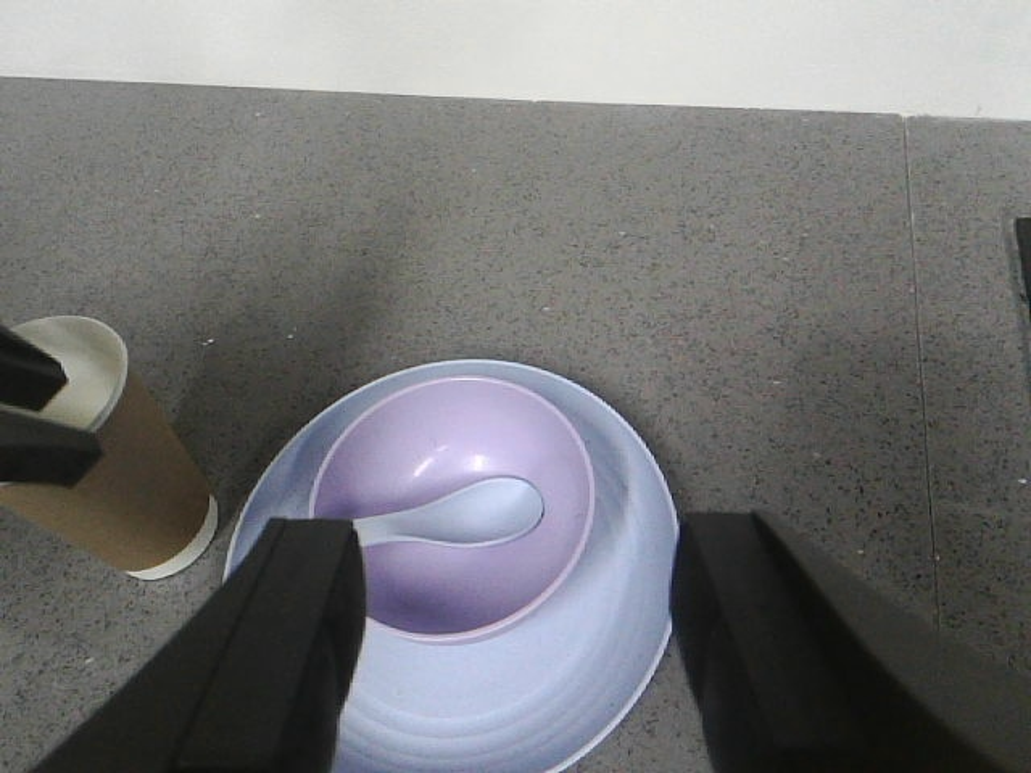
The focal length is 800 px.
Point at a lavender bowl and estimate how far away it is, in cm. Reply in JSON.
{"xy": [485, 425], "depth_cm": 41.9}
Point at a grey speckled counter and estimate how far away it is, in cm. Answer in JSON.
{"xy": [645, 226], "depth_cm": 54.0}
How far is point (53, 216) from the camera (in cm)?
62.1
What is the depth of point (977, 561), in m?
0.386
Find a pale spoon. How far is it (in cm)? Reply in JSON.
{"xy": [469, 516], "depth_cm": 41.5}
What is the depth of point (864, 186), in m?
0.540
